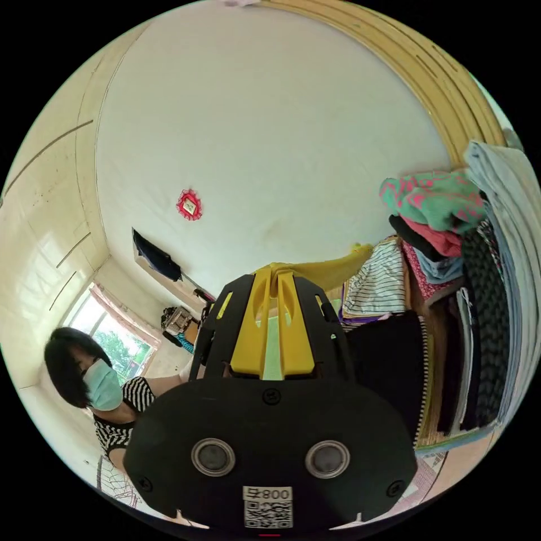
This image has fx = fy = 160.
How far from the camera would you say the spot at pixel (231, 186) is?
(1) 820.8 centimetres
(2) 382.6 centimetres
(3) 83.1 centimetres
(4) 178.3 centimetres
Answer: 3
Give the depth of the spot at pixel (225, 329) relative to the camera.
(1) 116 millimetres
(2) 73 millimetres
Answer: 2
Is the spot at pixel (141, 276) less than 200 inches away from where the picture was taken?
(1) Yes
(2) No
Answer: 1
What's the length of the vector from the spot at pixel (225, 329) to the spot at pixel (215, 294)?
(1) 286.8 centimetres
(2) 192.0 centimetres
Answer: 2
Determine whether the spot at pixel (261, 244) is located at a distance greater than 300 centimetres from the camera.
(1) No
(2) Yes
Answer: 1
